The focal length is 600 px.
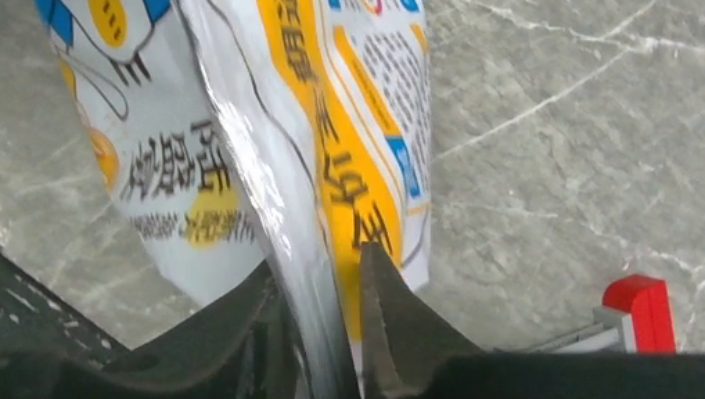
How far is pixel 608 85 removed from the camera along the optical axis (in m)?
0.485

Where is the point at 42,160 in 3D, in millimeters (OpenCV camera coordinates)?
(-181, -23, 349)

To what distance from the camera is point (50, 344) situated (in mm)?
356

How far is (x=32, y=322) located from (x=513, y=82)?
1.190 ft

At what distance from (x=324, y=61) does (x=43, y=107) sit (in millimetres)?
246

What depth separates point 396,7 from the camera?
0.756 ft

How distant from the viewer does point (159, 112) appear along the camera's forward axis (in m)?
0.208

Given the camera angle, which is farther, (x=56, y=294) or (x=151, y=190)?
(x=56, y=294)

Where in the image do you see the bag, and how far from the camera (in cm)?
[283,42], 14.2 cm

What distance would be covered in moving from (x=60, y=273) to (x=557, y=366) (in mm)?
373

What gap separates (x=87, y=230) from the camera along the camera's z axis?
0.360 metres

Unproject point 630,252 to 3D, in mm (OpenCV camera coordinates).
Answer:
(233, 44, 501)

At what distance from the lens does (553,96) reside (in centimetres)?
46.7

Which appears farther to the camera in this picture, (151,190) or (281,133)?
(151,190)

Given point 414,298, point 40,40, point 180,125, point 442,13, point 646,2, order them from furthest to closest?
point 646,2, point 442,13, point 40,40, point 180,125, point 414,298

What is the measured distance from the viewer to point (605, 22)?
481 millimetres

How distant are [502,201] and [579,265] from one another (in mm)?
91

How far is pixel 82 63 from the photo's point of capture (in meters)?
0.234
